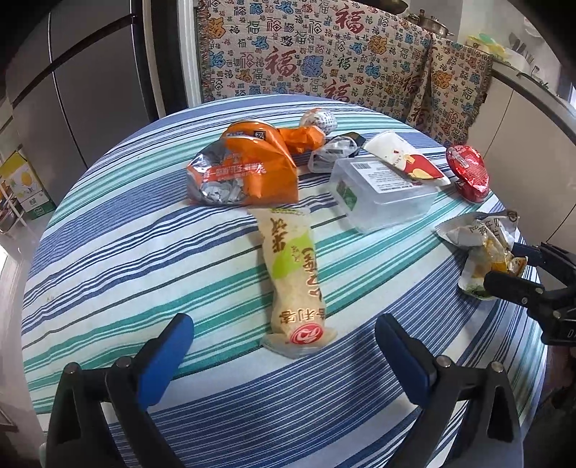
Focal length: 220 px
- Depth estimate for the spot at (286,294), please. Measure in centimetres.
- I'd estimate 10.3 centimetres.
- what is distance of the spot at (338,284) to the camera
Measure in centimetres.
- 13.3 centimetres or so.
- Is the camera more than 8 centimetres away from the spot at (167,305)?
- yep
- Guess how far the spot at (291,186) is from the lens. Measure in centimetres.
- The spot at (291,186) sits about 15.6 centimetres away.
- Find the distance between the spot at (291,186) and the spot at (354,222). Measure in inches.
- They're about 2.1 inches apart.
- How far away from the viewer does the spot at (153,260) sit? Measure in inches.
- Looks like 5.3 inches.
